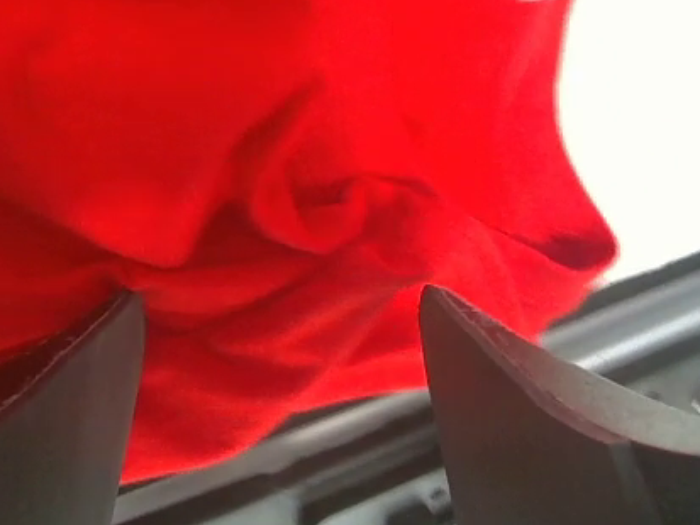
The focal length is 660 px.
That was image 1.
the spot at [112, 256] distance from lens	13.0 cm
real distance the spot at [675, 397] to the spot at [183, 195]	25.7 cm
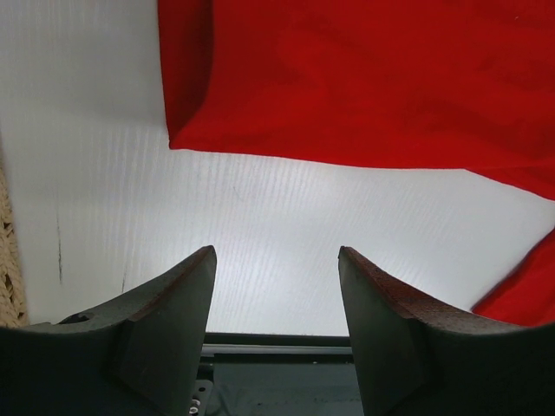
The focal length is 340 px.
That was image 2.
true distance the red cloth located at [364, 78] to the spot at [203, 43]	9.1 cm
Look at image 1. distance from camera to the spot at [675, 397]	30.2 cm
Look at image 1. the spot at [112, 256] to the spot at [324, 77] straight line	5.5 cm
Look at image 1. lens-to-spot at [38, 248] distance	12.3 cm
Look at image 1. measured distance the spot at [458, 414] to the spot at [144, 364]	6.9 cm
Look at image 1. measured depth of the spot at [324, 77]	12.7 cm
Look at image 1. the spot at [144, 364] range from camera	14.5 cm
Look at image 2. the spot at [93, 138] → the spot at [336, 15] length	14.7 cm
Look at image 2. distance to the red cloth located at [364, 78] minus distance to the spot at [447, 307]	11.2 cm
